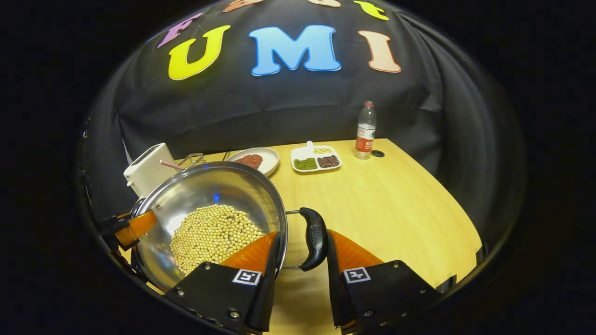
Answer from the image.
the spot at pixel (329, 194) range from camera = 37.3 cm
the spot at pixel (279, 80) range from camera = 47.4 cm
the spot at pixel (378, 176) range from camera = 40.7 cm
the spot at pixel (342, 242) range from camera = 10.9 cm
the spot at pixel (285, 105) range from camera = 54.0 cm
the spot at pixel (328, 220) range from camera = 30.3 cm
